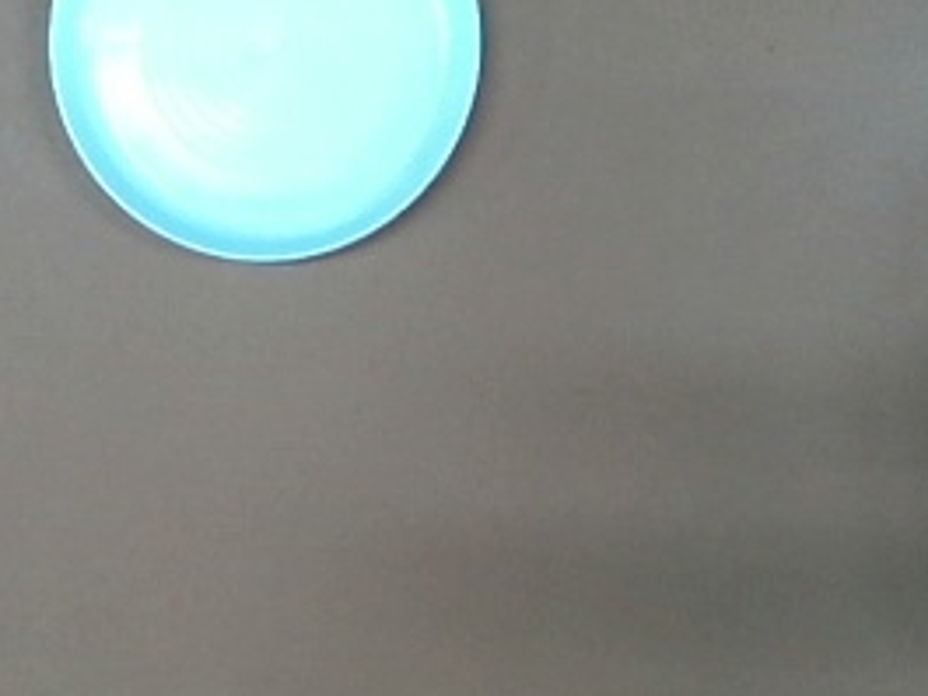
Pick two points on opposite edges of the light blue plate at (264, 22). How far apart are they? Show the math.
Physical size ≈ 18.4 cm
Edges: (50, 43), (478, 43)
Apparent size = 478 - 50 = 428 px
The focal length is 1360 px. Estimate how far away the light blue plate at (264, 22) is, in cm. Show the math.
Distance = focal length · physical size / apparent size = 1360 · 18.4 / 428 = 58.5 cm
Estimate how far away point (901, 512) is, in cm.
61.1
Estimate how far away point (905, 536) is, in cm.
61.2
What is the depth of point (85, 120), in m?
0.590
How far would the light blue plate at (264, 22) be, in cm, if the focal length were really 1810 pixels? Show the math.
Distance = focal length · physical size / apparent size = 1810 · 18.4 / 428 = 77.8 cm
